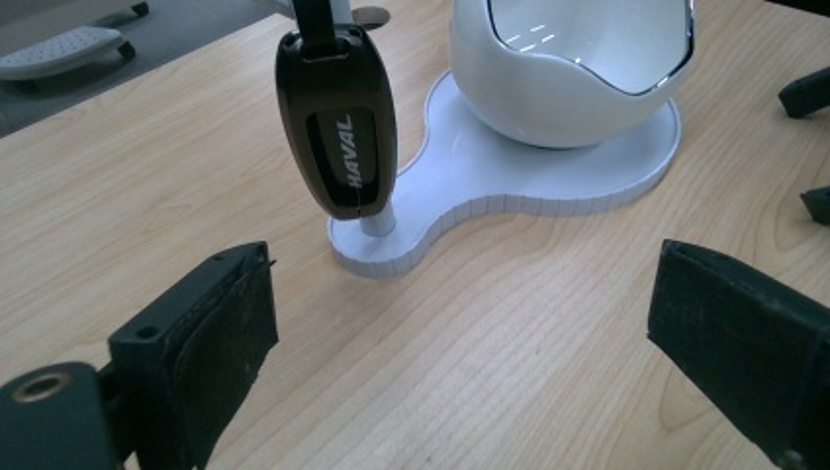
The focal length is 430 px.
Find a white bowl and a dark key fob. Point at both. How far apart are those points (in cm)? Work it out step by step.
White bowl: pixel (568, 65), depth ≈ 19.3 cm
Dark key fob: pixel (333, 83), depth ≈ 14.1 cm
Difference in the image plane ≈ 10.1 cm
Depth difference = 19.3 − 14.1 = 5.2 cm
Distance = √(difference in the image plane² + depth difference²) = √(10.1² + 5.2²) = 11.4 cm
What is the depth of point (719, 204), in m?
0.25
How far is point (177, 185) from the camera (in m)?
0.29
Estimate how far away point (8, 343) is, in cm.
22.7
